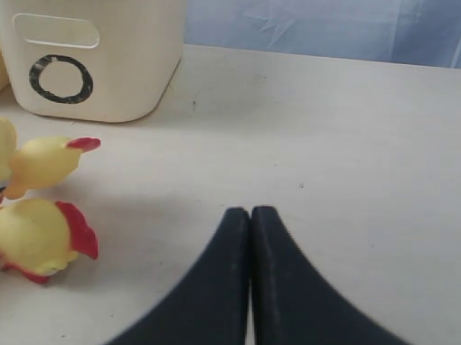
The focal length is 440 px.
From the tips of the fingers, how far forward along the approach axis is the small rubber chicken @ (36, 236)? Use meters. 0.15
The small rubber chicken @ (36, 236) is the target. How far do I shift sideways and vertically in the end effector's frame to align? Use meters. left: 0.14, down: 0.10
